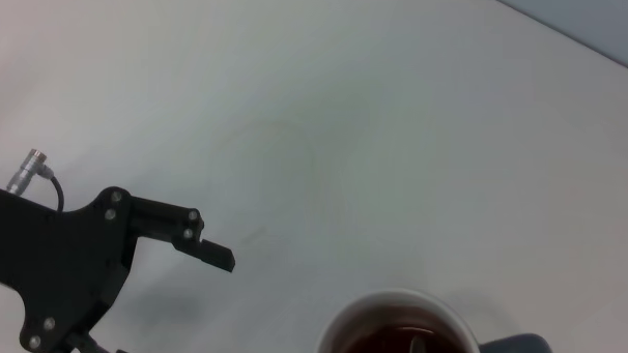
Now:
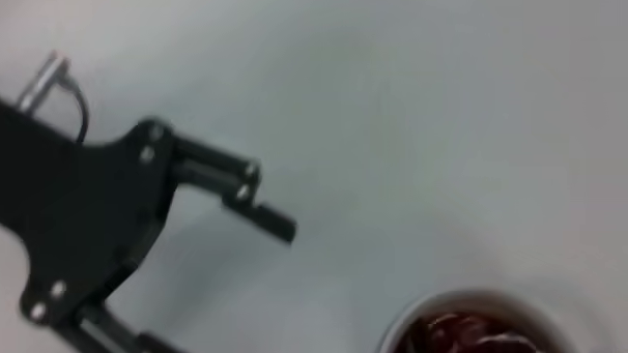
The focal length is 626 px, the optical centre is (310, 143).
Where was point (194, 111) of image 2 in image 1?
[156, 186]
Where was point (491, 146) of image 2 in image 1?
[400, 184]
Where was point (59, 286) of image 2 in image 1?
[49, 322]
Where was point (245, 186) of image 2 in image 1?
[188, 229]
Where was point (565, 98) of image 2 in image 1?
[454, 140]
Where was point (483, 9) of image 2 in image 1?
[385, 77]
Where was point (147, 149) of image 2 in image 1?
[110, 210]
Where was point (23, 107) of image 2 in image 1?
[11, 191]
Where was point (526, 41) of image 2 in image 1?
[421, 98]
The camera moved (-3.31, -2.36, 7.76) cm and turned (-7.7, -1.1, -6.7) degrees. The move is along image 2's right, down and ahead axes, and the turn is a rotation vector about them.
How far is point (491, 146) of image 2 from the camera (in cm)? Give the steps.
In image 1: (400, 184)
Lens distortion: small
Corrected for the turn = (400, 184) rotated by (7.7, 1.1, 6.7) degrees = (412, 111)
Disparity in x = 412 − 491 = -79 px
Pixels from centre = 412 − 310 = 102 px
Depth = (focal length × move right − pixels from centre × move ahead) / disparity = (626 × (-3.31) − 102 × 7.76) / (-79) = (-2072.06 − 791.52) / (-79) = -2863.58 / (-79) = 36.2 cm
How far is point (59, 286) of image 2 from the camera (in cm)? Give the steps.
In image 1: (49, 322)
Lens distortion: small
Corrected for the turn = (49, 322) rotated by (7.7, 1.1, 6.7) degrees = (56, 203)
Disparity in y = 203 − 286 = -83 px
Pixels from centre = 203 − 143 = 60 px
Depth = (focal length × move down − pixels from centre × move ahead) / disparity = (626 × (-2.36) − 60 × 7.76) / (-83) = (-1477.36 − 465.6) / (-83) = -1942.96 / (-83) = 23.4 cm
